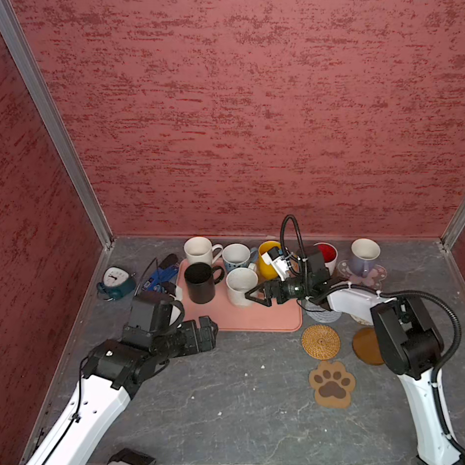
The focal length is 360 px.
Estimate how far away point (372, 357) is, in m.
0.963
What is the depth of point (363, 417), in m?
0.866
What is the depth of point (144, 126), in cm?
95.3
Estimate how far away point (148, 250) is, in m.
1.218
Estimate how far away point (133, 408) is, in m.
0.877
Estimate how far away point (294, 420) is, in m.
0.858
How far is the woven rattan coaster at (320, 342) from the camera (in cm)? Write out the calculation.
Real span ≈ 10.4 cm
Edges: (307, 354), (333, 329)
Apparent span = √((333 - 307)² + (354 - 329)²) = 36 px
Depth = focal length × real span / apparent span = 360 × 10.4 / 36 = 104.0 cm
